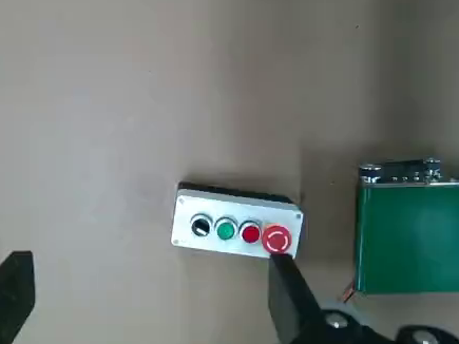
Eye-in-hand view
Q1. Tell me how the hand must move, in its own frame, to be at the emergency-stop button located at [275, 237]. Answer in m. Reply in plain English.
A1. You'd move 0.132 metres right, 0.139 metres down and 0.361 metres forward.

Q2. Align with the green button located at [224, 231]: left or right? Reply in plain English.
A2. I'd say right.

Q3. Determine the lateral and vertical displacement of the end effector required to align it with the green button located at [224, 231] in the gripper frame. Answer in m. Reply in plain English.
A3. In gripper coordinates, pointing the fingers straight at the green button located at [224, 231] calls for a shift of 0.066 metres right and 0.134 metres down.

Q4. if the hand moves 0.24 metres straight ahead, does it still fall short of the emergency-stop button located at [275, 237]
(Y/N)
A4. Y

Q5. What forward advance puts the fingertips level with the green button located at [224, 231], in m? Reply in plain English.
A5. About 0.370 metres.

